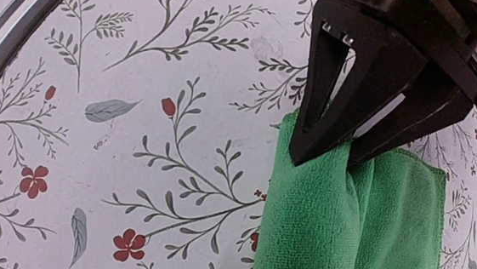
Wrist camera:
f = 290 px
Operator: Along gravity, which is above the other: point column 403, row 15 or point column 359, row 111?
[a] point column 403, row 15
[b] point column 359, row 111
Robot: [a]
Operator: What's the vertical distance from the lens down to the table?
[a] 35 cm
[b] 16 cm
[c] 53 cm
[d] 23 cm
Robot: [b]
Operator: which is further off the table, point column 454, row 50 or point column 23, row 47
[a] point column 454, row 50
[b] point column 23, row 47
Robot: [a]
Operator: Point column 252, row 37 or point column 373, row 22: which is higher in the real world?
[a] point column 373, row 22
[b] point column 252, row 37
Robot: [a]
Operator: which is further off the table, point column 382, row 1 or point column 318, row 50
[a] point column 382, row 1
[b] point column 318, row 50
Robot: [a]
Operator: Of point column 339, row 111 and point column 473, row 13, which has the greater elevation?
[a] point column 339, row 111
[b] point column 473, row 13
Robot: [b]
